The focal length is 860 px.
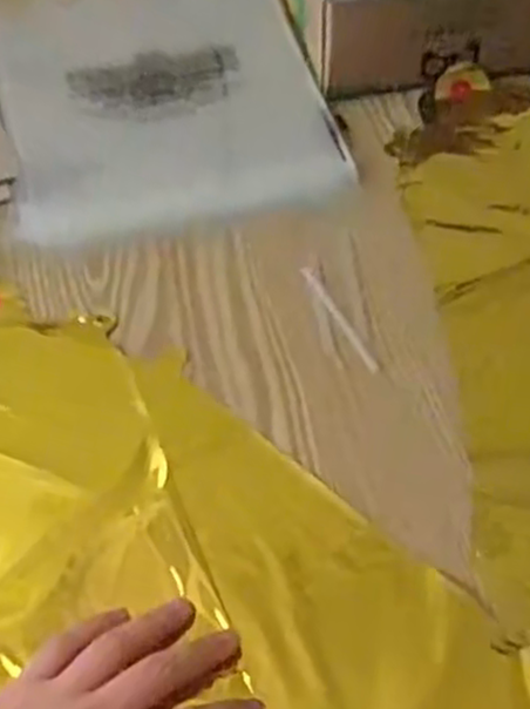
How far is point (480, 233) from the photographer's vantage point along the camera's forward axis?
1.806 feet

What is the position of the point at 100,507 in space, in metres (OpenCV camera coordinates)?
(-0.084, 0.078, 0.435)

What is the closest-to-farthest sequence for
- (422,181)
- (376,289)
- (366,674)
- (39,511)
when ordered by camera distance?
(366,674)
(39,511)
(376,289)
(422,181)

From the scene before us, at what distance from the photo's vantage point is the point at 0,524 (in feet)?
1.42

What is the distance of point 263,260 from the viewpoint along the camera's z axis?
1.744 ft

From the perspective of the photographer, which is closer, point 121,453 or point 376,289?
point 121,453

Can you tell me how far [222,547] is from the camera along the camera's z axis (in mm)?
421

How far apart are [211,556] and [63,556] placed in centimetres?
7.3

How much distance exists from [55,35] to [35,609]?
403mm

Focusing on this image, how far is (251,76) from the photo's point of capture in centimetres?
62.9

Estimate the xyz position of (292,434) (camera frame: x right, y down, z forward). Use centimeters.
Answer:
(1.5, 4.3, 46.3)

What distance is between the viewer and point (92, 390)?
474mm

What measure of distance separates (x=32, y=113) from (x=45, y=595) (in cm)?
33.5

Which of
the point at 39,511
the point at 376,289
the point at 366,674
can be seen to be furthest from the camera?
the point at 376,289

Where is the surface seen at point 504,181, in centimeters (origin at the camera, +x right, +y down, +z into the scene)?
(15.8, -11.3, 57.7)

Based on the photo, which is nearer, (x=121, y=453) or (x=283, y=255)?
(x=121, y=453)

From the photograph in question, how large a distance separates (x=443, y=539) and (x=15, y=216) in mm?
328

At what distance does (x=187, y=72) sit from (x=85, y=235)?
0.16 m

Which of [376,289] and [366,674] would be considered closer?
[366,674]

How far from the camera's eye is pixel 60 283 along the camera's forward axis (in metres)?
0.53

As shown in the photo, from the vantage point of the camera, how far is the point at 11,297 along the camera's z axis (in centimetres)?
51.5

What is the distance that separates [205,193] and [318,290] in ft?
0.35

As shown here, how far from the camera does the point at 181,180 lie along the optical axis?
57.6 centimetres
